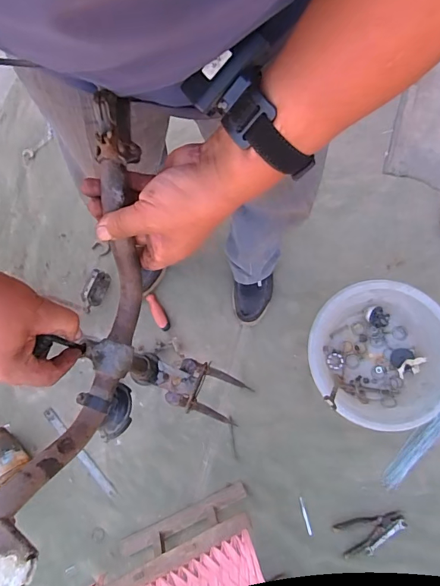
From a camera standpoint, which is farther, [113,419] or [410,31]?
[113,419]

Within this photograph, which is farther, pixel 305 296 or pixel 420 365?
pixel 305 296

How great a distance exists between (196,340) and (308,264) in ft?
1.20

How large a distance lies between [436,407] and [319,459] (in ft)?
0.96

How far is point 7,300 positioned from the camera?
33.5cm

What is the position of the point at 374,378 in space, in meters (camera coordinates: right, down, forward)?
(0.384, 0.212, 1.053)

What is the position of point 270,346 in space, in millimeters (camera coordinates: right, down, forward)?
(132, 138, 1094)

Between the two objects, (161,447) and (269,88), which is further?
(161,447)

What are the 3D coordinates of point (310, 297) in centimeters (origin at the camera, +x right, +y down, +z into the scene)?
(24.0, 1.2, 111.9)

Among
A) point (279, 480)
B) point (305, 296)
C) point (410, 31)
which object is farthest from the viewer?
point (305, 296)

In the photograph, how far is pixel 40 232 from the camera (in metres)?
1.19

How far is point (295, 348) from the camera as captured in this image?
108.5 centimetres

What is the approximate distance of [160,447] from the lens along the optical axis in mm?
1055

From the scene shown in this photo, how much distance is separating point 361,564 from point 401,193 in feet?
3.07

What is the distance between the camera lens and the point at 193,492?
0.99m

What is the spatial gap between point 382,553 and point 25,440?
875 millimetres

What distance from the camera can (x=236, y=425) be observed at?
103.9cm

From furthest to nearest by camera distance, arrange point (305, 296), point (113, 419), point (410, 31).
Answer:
1. point (305, 296)
2. point (113, 419)
3. point (410, 31)

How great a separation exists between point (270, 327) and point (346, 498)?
1.438 ft

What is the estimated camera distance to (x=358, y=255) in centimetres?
115.8

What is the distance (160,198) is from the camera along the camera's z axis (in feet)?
1.06

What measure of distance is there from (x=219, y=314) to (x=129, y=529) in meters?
0.56

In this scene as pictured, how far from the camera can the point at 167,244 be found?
0.35 m
